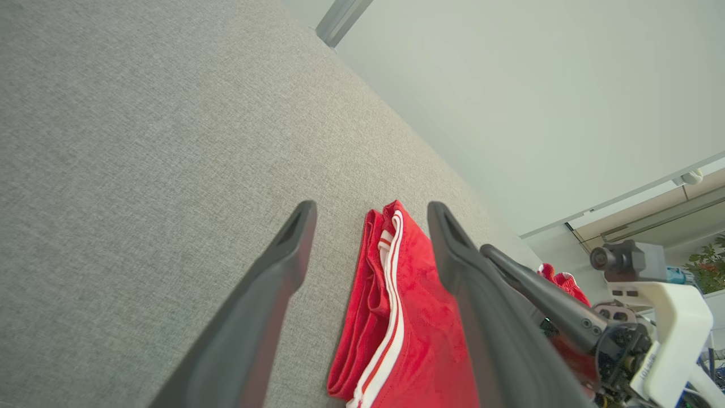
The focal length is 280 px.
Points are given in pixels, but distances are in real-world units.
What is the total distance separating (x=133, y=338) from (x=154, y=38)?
8.13 inches

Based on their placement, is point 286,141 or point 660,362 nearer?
point 660,362

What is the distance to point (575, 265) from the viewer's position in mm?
2845

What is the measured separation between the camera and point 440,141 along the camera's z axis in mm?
832

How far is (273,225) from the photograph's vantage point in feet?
0.640

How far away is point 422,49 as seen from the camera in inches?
26.95

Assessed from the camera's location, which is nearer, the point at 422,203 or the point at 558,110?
the point at 422,203

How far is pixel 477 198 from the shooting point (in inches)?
20.19

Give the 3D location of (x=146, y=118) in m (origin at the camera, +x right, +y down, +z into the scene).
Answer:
(-0.139, -0.047, 0.172)

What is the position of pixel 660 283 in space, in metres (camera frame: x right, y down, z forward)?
(0.197, 0.061, 0.175)

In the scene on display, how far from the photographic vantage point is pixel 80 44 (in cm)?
16.4

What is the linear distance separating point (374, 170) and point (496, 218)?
0.344m

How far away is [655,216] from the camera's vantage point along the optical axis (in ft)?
8.895

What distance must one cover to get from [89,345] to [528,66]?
33.14 inches

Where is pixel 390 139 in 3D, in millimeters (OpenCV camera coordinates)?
(35, -72, 374)

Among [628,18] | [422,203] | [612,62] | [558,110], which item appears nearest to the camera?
[422,203]

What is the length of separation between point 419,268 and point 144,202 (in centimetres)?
20.7

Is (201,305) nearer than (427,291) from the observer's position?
Yes

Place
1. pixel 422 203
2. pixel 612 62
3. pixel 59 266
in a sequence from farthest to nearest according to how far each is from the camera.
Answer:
pixel 612 62
pixel 422 203
pixel 59 266

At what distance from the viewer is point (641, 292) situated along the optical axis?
0.186 m

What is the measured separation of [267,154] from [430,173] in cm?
26.0

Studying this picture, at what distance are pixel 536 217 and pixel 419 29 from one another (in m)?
0.723

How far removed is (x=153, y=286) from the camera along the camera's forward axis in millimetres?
143
